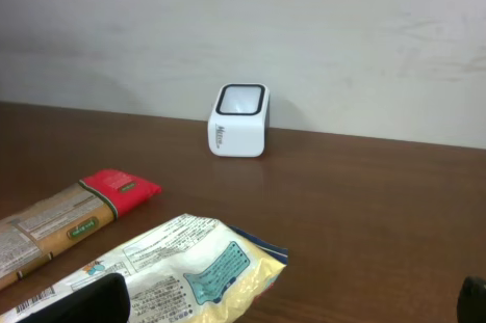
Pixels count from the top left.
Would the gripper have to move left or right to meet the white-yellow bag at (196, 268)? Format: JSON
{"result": "left"}
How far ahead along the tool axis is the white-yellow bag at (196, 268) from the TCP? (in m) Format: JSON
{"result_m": 0.159}
